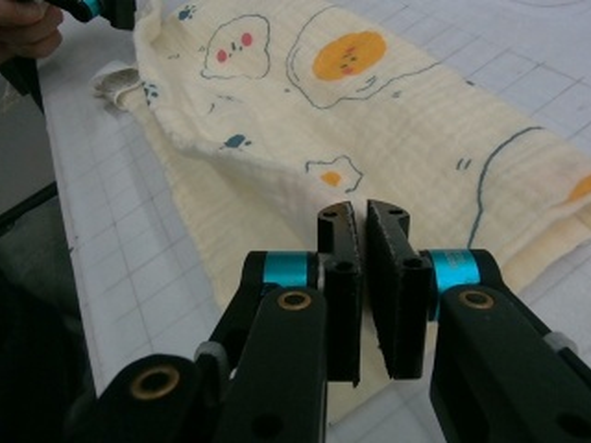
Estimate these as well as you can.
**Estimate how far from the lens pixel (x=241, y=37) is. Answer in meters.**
0.260 m

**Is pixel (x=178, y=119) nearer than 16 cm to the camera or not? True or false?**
false

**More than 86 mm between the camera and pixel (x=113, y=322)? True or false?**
true

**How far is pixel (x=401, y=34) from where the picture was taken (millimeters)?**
226 mm

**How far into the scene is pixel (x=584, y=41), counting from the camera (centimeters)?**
18.0 cm

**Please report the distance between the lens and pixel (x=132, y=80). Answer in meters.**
0.288 m

